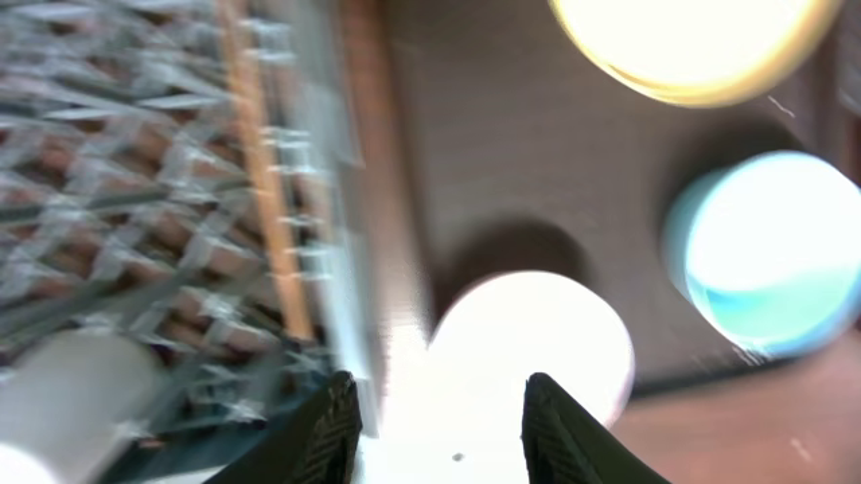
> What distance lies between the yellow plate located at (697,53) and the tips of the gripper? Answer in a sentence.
The fingertips are 0.298 m from the yellow plate.
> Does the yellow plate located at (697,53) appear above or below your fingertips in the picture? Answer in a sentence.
In the picture, the yellow plate located at (697,53) is above the fingertips.
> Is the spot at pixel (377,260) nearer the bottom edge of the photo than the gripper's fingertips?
No.
